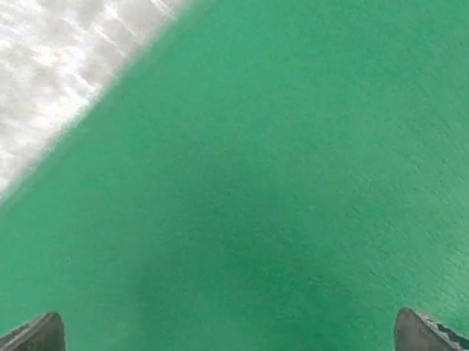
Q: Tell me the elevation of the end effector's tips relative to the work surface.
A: 13.3 centimetres
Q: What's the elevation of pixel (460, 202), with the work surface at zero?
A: 9.0 centimetres
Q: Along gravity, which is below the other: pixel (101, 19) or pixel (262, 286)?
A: pixel (101, 19)
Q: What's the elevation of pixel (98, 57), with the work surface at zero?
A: 0.0 centimetres
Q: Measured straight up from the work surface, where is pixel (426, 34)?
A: 9.0 centimetres
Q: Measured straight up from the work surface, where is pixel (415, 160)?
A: 9.0 centimetres
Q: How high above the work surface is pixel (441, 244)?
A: 9.0 centimetres
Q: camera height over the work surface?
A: 27.8 centimetres
